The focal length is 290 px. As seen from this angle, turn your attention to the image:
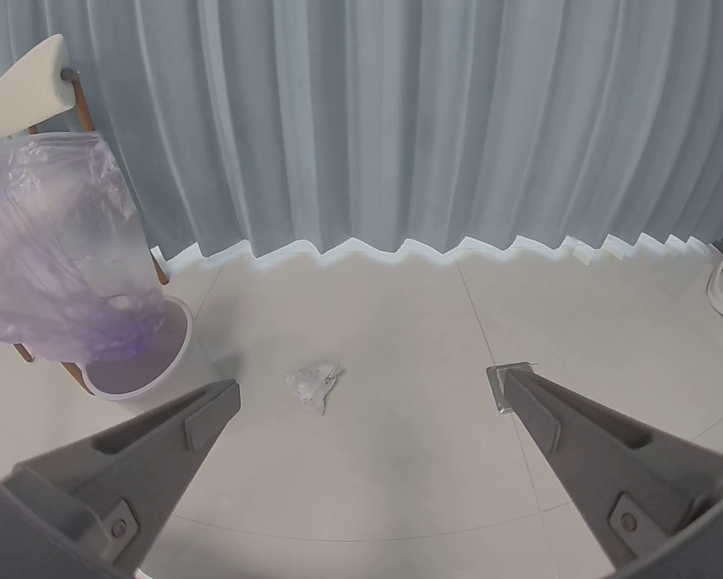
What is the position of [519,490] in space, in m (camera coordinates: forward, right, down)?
(0.433, 0.274, 0.372)

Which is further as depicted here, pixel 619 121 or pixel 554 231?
pixel 554 231

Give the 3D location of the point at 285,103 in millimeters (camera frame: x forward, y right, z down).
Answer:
(641, -204, -469)

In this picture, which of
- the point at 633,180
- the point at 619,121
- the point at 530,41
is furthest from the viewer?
the point at 633,180

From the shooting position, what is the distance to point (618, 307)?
2.148 ft

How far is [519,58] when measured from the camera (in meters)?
0.49

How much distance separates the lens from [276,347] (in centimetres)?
71.5

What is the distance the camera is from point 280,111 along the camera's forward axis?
659mm

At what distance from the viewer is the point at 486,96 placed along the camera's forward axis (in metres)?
0.57

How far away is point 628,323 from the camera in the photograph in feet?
2.01

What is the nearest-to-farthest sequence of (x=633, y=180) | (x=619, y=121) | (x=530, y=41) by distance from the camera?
(x=530, y=41)
(x=619, y=121)
(x=633, y=180)

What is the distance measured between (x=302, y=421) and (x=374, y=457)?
16.3cm

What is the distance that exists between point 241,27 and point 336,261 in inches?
27.77

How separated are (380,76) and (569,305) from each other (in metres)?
0.78

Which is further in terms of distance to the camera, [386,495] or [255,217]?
[255,217]

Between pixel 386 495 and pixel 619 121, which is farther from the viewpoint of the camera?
pixel 619 121

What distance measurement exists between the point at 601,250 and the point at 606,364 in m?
0.50

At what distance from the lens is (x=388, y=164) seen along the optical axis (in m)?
0.70

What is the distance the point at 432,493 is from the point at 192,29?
1141 mm

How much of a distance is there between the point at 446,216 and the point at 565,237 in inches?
17.22

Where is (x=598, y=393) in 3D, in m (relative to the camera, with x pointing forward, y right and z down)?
(0.516, 0.514, 0.250)

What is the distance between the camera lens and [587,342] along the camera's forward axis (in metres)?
0.61

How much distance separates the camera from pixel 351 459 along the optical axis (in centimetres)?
52.4
